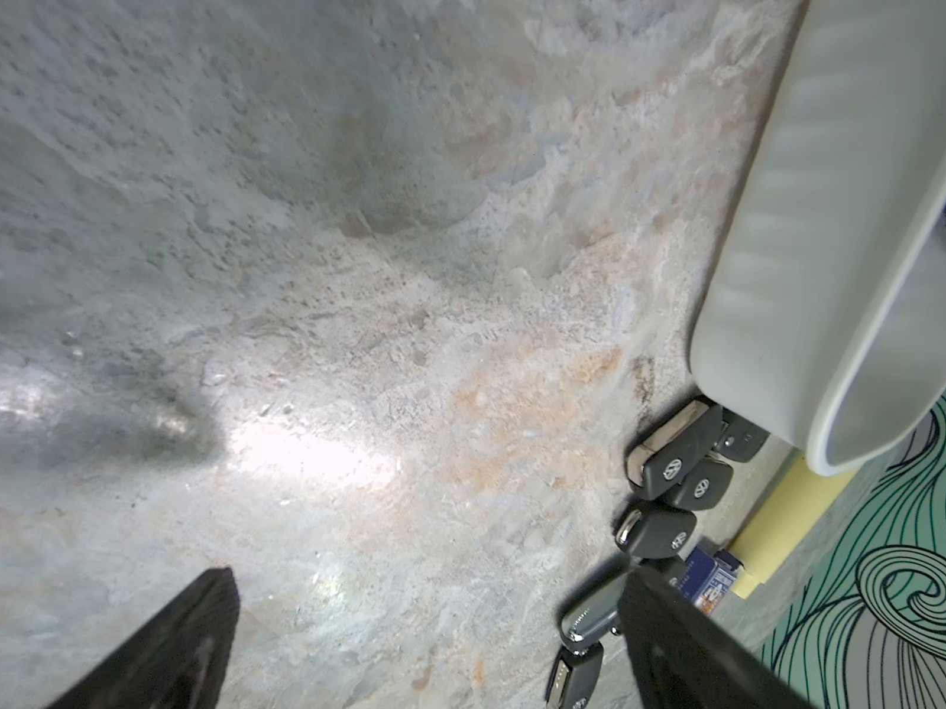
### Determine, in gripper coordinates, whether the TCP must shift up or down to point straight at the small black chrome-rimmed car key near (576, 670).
down

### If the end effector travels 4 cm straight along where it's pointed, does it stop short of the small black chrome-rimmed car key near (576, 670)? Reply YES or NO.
YES

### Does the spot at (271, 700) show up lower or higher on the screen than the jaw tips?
lower

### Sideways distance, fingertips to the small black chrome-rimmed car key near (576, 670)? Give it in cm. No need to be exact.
10 cm right

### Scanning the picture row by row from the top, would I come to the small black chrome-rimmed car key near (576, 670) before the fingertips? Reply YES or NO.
NO

